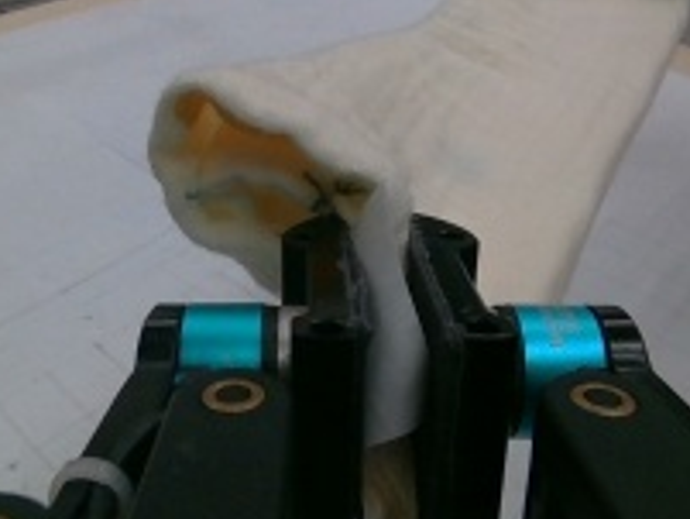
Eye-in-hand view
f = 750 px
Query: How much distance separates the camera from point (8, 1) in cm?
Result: 205.1 centimetres
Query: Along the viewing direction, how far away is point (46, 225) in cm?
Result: 31.0 centimetres
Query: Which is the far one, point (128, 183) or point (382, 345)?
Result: Point (128, 183)
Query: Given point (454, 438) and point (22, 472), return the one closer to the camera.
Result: Point (454, 438)
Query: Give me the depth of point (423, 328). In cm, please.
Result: 9.0 centimetres
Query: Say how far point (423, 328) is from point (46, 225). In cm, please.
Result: 26.0 centimetres
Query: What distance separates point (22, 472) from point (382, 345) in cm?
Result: 17.3 centimetres
